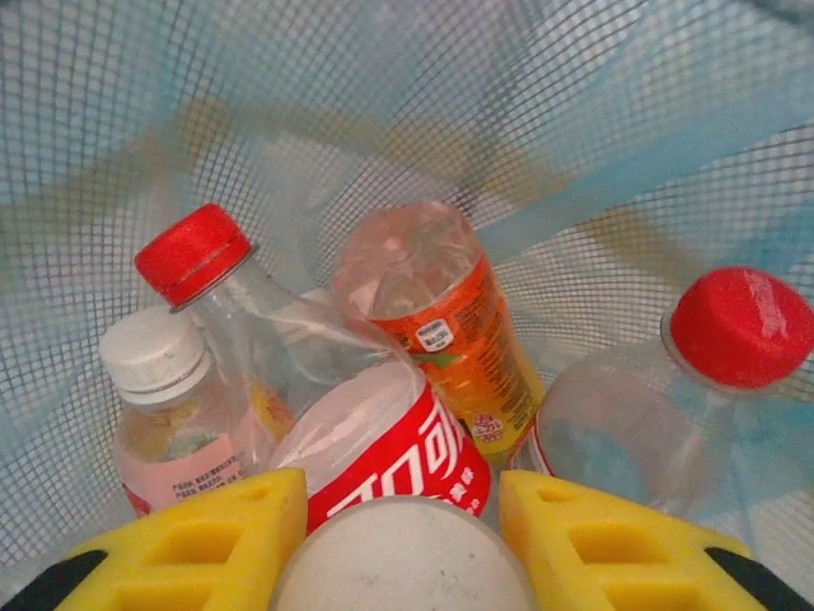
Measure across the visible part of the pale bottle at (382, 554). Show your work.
Real size ≈ 3.2 cm
Opposite edges: (295, 554), (513, 554)
Apparent size = 513 - 295 = 218 px
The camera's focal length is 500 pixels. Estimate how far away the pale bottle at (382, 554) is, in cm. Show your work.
Distance from the camera = focal length · real size / apparent size = 500 · 3.2 / 218 = 7.3 cm
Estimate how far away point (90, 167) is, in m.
0.154
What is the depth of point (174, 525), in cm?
7.0
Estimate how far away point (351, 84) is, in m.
0.162
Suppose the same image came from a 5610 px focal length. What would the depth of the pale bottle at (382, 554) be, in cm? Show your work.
Distance from the camera = focal length · real size / apparent size = 5610 · 3.2 / 218 = 82.3 cm
